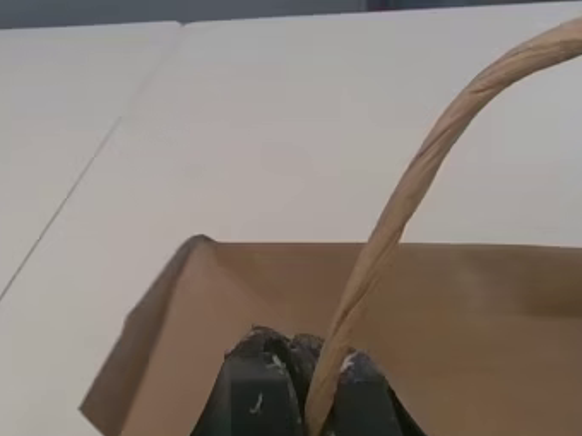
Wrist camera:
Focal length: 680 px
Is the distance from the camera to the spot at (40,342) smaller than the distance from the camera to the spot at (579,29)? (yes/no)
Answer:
No
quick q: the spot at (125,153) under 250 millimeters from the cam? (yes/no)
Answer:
No
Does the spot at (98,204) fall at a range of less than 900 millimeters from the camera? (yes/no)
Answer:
Yes
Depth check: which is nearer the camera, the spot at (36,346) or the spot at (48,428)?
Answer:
The spot at (48,428)
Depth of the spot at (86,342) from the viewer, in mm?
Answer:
286 millimeters
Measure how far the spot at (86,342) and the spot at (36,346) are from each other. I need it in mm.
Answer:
24 millimeters
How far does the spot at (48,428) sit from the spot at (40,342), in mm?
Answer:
51 millimeters
